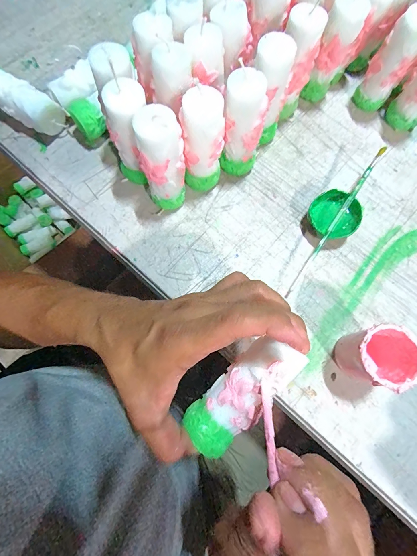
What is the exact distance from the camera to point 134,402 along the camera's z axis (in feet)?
0.660

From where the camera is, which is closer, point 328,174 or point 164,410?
point 164,410

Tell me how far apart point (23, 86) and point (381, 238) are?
1.464 feet

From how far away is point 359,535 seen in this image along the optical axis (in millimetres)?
137

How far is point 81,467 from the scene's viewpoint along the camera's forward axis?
0.241 meters

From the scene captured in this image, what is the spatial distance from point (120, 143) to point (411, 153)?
1.179ft

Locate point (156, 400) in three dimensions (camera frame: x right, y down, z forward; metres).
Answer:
(-0.036, 0.086, 0.198)

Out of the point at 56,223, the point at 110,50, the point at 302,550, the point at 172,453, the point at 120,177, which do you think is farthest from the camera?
the point at 56,223

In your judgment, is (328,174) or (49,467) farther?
(328,174)

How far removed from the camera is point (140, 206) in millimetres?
330

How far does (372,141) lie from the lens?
368 mm

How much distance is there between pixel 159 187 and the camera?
286 mm

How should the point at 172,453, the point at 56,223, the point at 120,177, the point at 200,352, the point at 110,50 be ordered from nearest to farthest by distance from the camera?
the point at 200,352, the point at 172,453, the point at 110,50, the point at 120,177, the point at 56,223

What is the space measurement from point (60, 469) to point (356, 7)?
0.511 metres

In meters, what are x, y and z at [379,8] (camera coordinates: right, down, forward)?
(0.185, -0.293, 0.309)

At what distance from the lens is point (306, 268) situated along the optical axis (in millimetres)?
315

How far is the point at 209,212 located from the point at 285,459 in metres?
0.251

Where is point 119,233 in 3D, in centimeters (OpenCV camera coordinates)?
(-10.2, -5.0, 32.4)

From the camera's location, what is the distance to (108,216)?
0.328 m

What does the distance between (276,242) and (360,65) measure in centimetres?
28.8

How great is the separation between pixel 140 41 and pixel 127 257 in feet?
0.680

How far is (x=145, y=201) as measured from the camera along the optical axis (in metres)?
0.330

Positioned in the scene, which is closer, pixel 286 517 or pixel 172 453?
pixel 286 517
